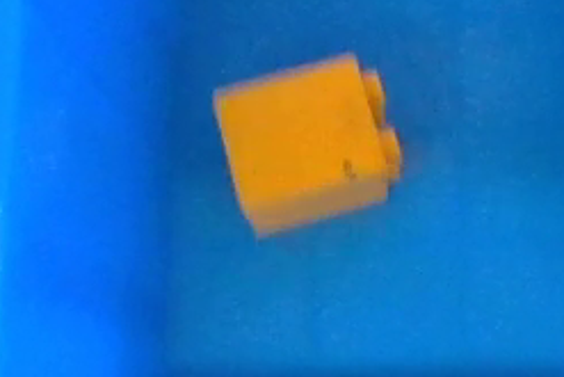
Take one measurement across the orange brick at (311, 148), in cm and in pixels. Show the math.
True size ≈ 4.2 cm
Edges: (289, 69), (331, 216)
Size in pixels = √((331 - 289)² + (216 - 69)²) = 153 px
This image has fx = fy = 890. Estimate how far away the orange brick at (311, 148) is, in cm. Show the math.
Distance from the camera = focal length · true size / size in pixels = 890 · 4.2 / 153 = 24.4 cm
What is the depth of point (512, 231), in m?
0.251
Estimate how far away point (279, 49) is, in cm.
26.8
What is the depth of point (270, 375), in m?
0.249
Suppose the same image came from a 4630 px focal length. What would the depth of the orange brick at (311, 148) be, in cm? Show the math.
Distance from the camera = focal length · true size / size in pixels = 4630 · 4.2 / 153 = 127.1 cm
